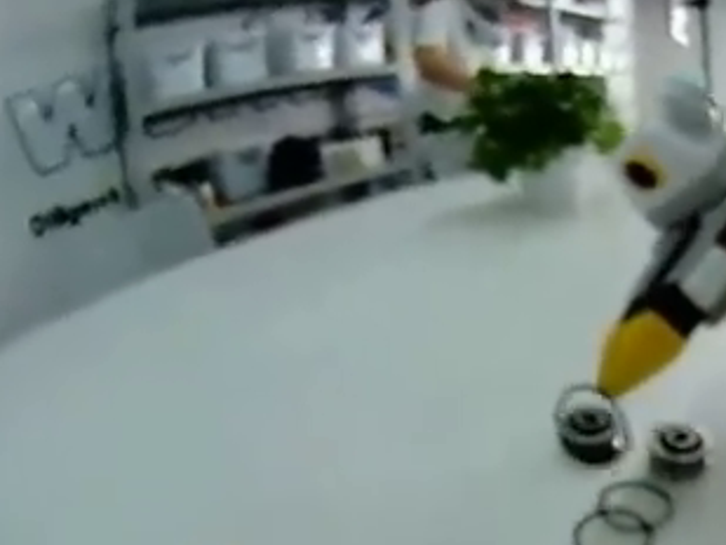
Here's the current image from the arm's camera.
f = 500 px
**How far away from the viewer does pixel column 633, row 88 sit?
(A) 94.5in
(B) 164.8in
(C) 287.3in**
B

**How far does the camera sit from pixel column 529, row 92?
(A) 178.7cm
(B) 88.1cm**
B

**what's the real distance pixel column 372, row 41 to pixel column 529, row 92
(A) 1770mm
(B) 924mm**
A

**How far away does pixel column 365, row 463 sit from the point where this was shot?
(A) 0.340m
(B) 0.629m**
A

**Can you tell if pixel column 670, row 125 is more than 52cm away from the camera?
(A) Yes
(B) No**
B

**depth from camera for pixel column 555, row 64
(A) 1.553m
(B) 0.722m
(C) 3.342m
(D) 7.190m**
C

